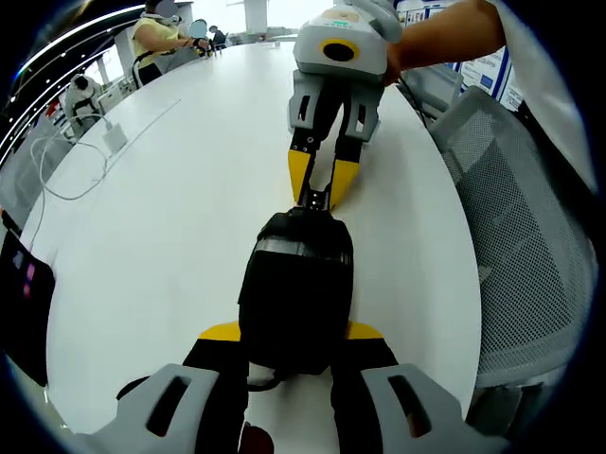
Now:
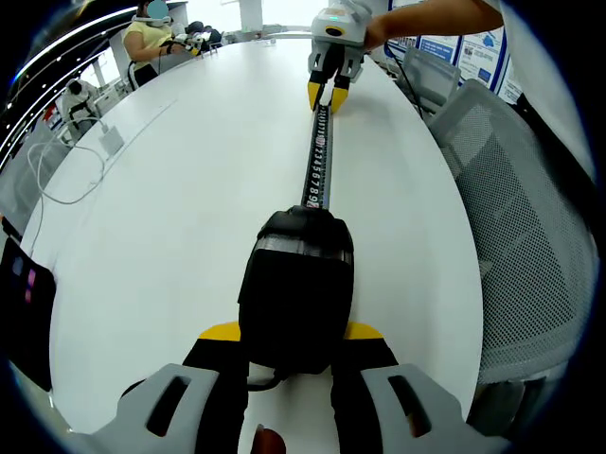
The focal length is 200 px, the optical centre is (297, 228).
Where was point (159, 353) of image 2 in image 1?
[158, 351]
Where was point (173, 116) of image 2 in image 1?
[176, 117]
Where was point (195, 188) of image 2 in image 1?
[198, 188]
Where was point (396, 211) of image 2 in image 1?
[396, 215]
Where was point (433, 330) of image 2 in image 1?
[431, 333]
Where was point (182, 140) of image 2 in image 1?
[185, 140]
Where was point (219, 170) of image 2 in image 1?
[221, 171]
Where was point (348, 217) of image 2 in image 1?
[348, 218]
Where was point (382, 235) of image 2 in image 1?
[382, 238]
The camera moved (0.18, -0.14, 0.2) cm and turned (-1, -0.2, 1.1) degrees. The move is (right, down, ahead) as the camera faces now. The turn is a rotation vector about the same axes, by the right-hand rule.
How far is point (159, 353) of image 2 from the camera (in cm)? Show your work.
In image 1: (158, 351)
Lens distortion: too large to triangulate
Depth by eye ≈ 11.7 cm
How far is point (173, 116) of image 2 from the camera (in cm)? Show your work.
In image 1: (176, 117)
Lens distortion: too large to triangulate
Depth by eye ≈ 31.5 cm
